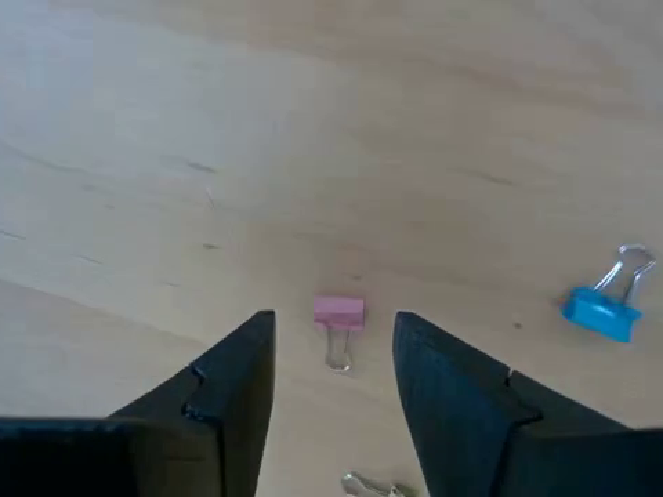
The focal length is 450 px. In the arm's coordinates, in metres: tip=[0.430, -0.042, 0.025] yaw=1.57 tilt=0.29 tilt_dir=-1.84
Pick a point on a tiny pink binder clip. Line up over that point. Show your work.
Tiny pink binder clip: pixel (339, 311)
Going straight down, the gripper lands at: (355, 289)
Offset right in the image ≈ -0.005 m
Offset up in the image ≈ -0.008 m
Image right, in the arm's axes = (cos(yaw), sin(yaw)) = (cos(1.57), sin(1.57)) = (0.001, 1.000)
Image up, in the arm's axes = (-sin(yaw), cos(yaw)) = (-1.000, 0.001)
Move = offset right × image right + offset up × image up = -0.005 × (0.001, 1.000) + (-0.008) × (-1.000, 0.001) = (0.008, -0.005) m
Target = tip + move = (0.430, -0.042) + (0.008, -0.005) = (0.438, -0.047) m
Distance to move = √(0.008² + (-0.005)²) = 0.009 m
Lined up before moving (within 0.02 m)? 0.009 < 0.02, so yes
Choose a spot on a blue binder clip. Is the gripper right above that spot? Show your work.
Blue binder clip: pixel (605, 315)
Going straight down, the gripper lands at: (355, 289)
Offset right in the image ≈ 0.067 m
Offset up in the image ≈ -0.001 m
Image right, in the arm's axes = (cos(yaw), sin(yaw)) = (cos(1.57), sin(1.57)) = (0.001, 1.000)
Image up, in the arm's axes = (-sin(yaw), cos(yaw)) = (-1.000, 0.001)
Move = offset right × image right + offset up × image up = 0.067 × (0.001, 1.000) + (-0.001) × (-1.000, 0.001) = (0.001, 0.067) m
Target = tip + move = (0.430, -0.042) + (0.001, 0.067) = (0.431, 0.025) m
Distance to move = √(0.001² + 0.067²) = 0.067 m
Lined up (within 0.02 m)? 0.067 ≥ 0.02, so no
